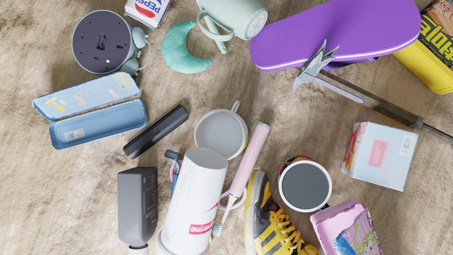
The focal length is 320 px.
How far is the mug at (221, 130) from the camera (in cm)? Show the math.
Opposite edges: (235, 100), (235, 157)
Real size parallel to the image plane ~ 10.3 cm
Size in pixels = 157 - 100 = 57 px
Depth = focal length * real size / size in pixels = 320 * 10.3 / 57 = 57.8 cm
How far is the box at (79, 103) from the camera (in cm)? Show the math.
Opposite edges: (49, 132), (143, 102)
Real size parallel to the image plane ~ 19.5 cm
Size in pixels = sqrt((143 - 49)**2 + (132 - 102)**2) = 99 px
Depth = focal length * real size / size in pixels = 320 * 19.5 / 99 = 63.0 cm
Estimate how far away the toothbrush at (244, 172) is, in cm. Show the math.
Opposite edges: (269, 125), (213, 234)
Real size parallel to the image plane ~ 22.4 cm
Size in pixels = sqrt((269 - 213)**2 + (234 - 125)**2) = 123 px
Depth = focal length * real size / size in pixels = 320 * 22.4 / 123 = 58.3 cm
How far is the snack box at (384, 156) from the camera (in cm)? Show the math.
Opposite edges: (348, 145), (411, 163)
Real size parallel to the image plane ~ 10.9 cm
Size in pixels = sqrt((411 - 348)**2 + (163 - 145)**2) = 66 px
Depth = focal length * real size / size in pixels = 320 * 10.9 / 66 = 52.8 cm
